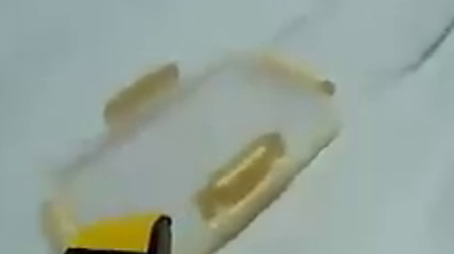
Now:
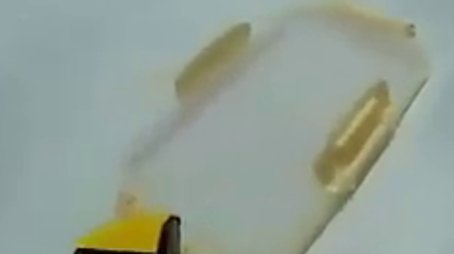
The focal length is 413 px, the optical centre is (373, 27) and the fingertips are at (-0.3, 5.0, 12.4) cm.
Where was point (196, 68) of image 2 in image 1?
[125, 99]
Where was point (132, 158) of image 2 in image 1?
[62, 168]
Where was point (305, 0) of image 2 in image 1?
[243, 47]
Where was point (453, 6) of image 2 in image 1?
[382, 67]
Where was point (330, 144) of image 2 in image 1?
[211, 183]
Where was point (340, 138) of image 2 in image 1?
[222, 179]
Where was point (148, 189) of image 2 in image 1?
[73, 199]
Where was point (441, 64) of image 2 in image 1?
[356, 122]
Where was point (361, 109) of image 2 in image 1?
[250, 155]
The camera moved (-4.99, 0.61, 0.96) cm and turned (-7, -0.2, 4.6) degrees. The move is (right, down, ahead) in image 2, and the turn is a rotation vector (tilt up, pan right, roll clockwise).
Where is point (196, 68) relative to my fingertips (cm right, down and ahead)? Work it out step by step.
In image 1: (125, 99)
Lens distortion: too large to triangulate
Estimated depth ≈ 20.7 cm
Right of the camera ≈ -9.5 cm
Down from the camera ≈ 2.2 cm
From the fingertips = (right, down, depth) − fingertips = (-9.5, 2.2, 20.7) − (-0.3, 5.0, 12.4) = (-9.2, -2.8, 8.3) cm
Is that point where the fingertips would close? no
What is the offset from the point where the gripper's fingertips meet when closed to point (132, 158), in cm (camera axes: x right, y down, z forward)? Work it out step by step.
In image 1: (62, 168)
Lens distortion: too large to triangulate
Estimated depth ≈ 19.2 cm
Right of the camera ≈ -13.3 cm
Down from the camera ≈ 7.2 cm
From the fingertips = (right, down, depth) − fingertips = (-13.3, 7.2, 19.2) − (-0.3, 5.0, 12.4) = (-13.0, 2.2, 6.8) cm
Is that point where the fingertips would close? no
